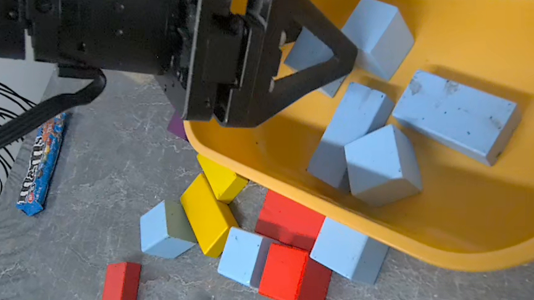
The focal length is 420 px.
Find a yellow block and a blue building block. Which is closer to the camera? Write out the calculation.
Yellow block: pixel (210, 218), depth ~ 30.8 cm
Blue building block: pixel (465, 118), depth ~ 21.3 cm
Compare the depths: 21.3 < 30.8
Closer to the camera: blue building block
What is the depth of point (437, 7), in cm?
25.7
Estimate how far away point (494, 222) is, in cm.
20.6
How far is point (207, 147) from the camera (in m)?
0.253
